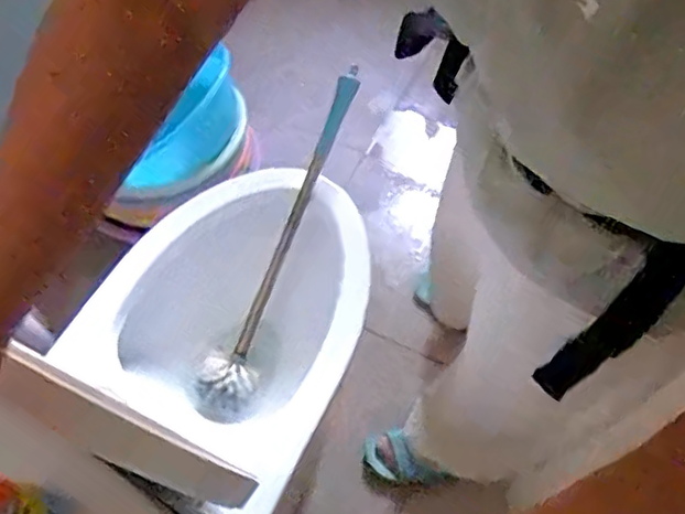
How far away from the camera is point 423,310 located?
1.307 m

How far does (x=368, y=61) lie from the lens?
38.51 inches

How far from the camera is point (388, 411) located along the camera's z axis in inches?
48.57

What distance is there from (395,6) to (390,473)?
747mm

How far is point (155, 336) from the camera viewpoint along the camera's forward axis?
3.120ft

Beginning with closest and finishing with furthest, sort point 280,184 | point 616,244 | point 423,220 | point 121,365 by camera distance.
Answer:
point 616,244 → point 121,365 → point 280,184 → point 423,220

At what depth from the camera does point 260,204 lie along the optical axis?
102.6 cm

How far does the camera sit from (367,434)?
1.219m

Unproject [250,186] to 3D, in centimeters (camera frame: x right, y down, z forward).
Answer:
(-14.2, -10.8, 101.6)

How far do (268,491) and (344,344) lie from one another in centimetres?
21.0

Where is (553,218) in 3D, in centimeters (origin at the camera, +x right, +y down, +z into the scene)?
(14.4, -2.6, 44.8)

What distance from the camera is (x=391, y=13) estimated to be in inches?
37.80

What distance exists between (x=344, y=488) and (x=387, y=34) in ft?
2.528

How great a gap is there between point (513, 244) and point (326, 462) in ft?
2.617

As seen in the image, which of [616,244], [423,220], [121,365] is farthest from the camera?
[423,220]

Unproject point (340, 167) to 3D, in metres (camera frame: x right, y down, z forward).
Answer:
(-0.003, -0.137, 0.999)

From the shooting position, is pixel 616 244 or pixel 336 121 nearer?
pixel 616 244

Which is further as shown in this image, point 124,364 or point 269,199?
point 269,199

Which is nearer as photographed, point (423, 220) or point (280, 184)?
point (280, 184)

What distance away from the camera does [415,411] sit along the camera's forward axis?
3.807ft

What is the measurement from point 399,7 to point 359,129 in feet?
0.605

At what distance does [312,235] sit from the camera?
1.013 metres

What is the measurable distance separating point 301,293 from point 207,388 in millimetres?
200
